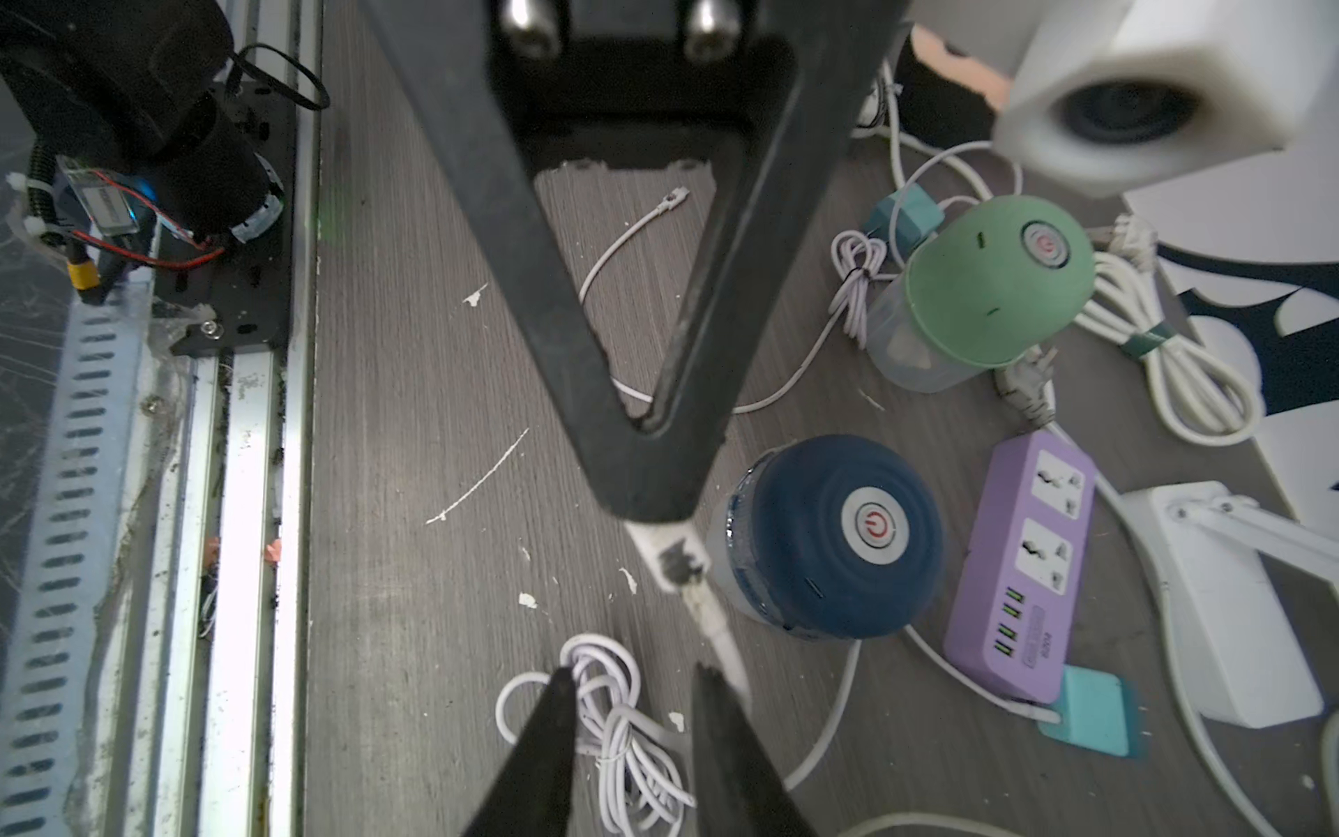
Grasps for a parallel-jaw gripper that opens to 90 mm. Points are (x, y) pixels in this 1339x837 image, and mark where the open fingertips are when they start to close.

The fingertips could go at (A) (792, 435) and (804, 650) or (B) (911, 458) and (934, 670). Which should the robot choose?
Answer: A

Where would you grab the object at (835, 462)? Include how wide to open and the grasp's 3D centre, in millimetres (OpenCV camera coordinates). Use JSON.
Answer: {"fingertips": [[795, 438], [856, 648]], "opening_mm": 90, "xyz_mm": [83, 49, 216]}

